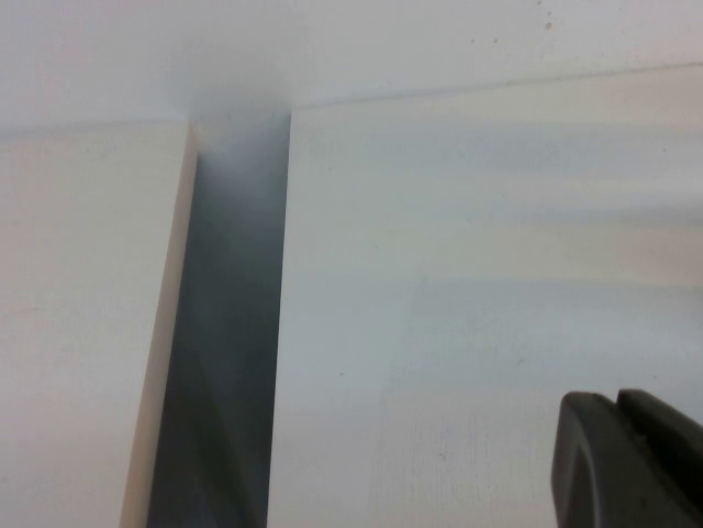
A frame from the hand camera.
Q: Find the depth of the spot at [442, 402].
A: 313 mm
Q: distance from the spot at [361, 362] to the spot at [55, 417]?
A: 154 mm
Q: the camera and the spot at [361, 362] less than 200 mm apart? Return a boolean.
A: false
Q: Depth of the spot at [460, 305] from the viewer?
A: 365 mm
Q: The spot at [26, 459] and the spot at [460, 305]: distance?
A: 228 mm
